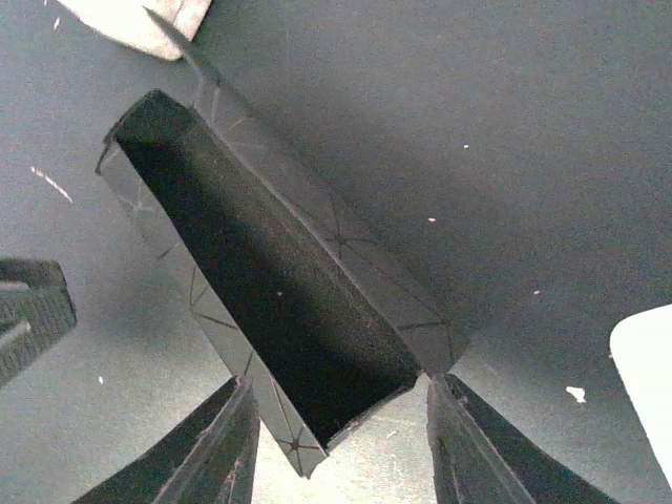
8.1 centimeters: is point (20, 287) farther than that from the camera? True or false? true
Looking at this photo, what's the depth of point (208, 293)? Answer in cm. It's 15 centimeters away.
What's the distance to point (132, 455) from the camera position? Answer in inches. I'd estimate 8 inches.
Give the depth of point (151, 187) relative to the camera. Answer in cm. I'd say 17 centimeters.
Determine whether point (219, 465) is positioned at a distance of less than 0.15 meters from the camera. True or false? true
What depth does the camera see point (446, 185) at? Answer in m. Close to 0.16 meters.
